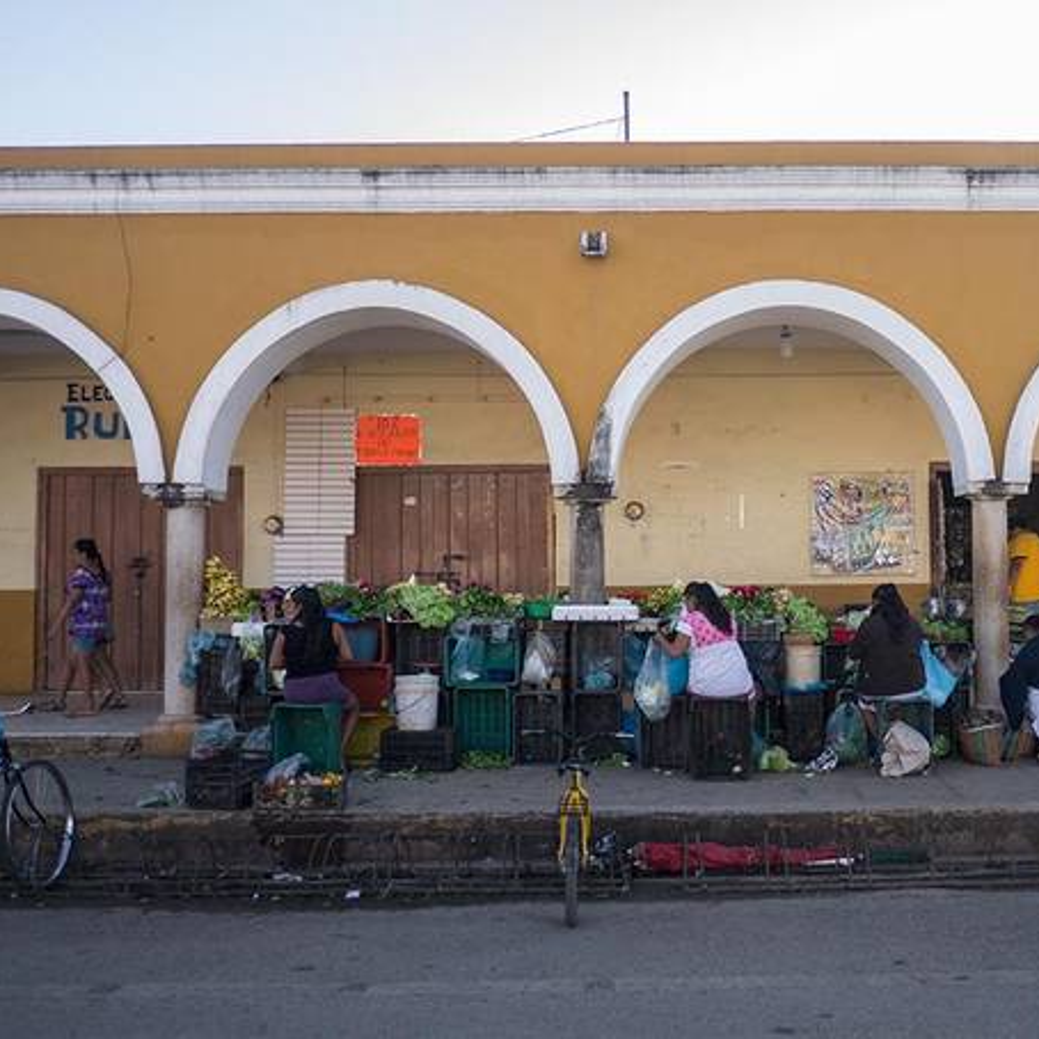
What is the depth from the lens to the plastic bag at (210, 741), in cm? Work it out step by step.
Edge pixels: (189, 749), (238, 733)
True span across the line of sight: about 34.1 cm
Span in pixels = sqrt((238 - 189)^2 + (749 - 733)^2) = 52 px
Focal length: about 1250 px
Depth = focal length * true span / span in pixels = 1250 * 34.1 / 52 = 819.7 cm
